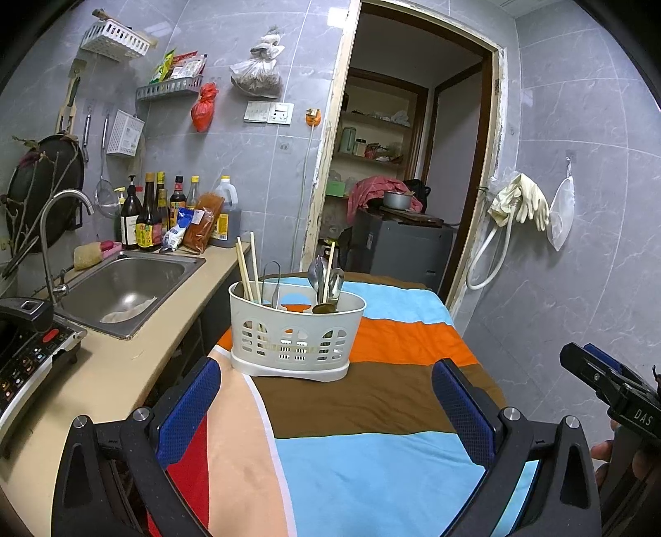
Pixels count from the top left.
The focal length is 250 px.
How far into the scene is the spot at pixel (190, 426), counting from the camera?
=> approx. 7.5 centimeters
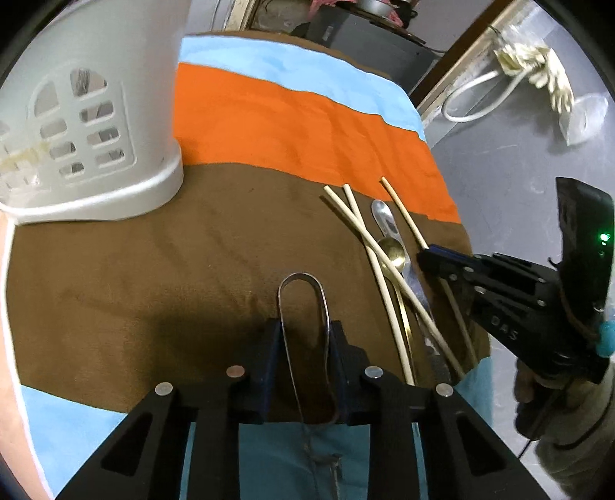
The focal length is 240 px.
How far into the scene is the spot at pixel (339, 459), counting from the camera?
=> approx. 9.5 centimeters
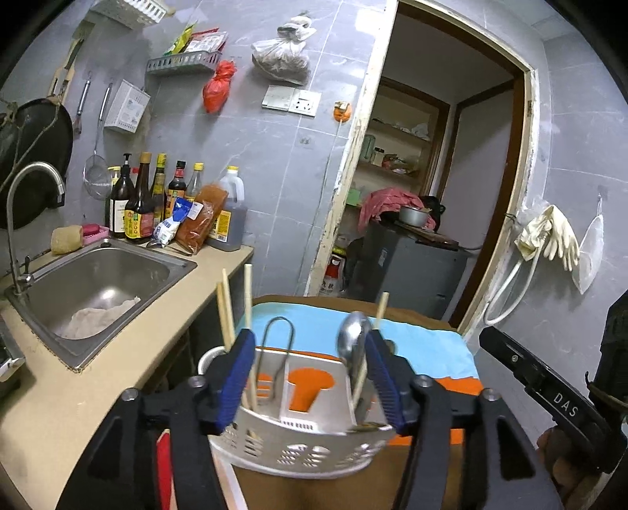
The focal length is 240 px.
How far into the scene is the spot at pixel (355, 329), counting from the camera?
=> approx. 21.3 centimeters
